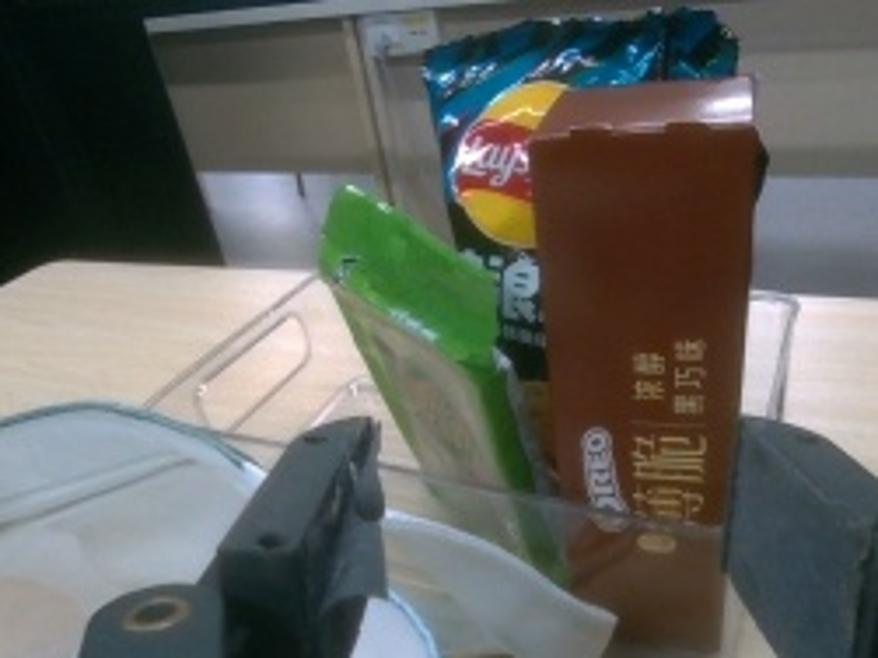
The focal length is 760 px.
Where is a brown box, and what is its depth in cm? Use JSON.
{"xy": [645, 148], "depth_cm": 17.3}
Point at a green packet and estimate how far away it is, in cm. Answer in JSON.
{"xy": [414, 295], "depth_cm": 24.3}
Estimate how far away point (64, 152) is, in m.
1.456
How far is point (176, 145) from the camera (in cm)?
144.4
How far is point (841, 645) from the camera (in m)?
0.075
